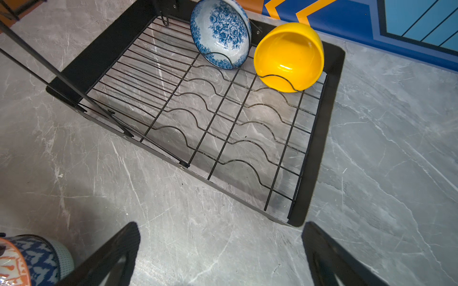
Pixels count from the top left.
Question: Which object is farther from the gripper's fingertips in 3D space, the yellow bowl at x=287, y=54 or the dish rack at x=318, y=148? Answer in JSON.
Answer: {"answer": "yellow bowl"}

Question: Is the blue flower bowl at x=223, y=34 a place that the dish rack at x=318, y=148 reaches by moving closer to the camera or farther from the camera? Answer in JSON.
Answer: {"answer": "farther"}

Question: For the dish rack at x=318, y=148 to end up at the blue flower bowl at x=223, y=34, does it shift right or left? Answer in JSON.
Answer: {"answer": "left"}

